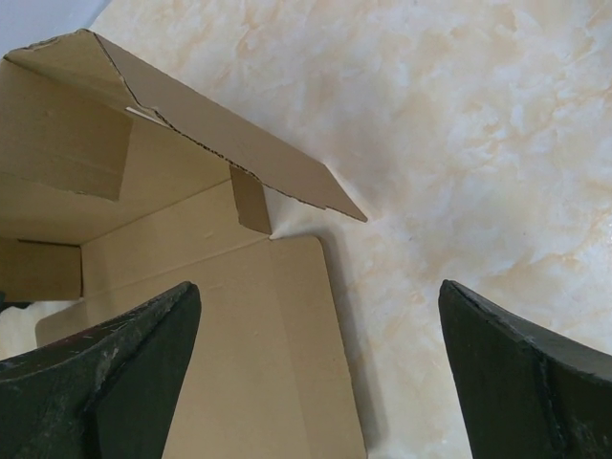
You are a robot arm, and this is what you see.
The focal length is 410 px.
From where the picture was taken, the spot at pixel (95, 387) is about 83 millimetres away.
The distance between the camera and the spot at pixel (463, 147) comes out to 259 millimetres.
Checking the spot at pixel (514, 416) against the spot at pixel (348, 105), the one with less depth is the spot at pixel (514, 416).
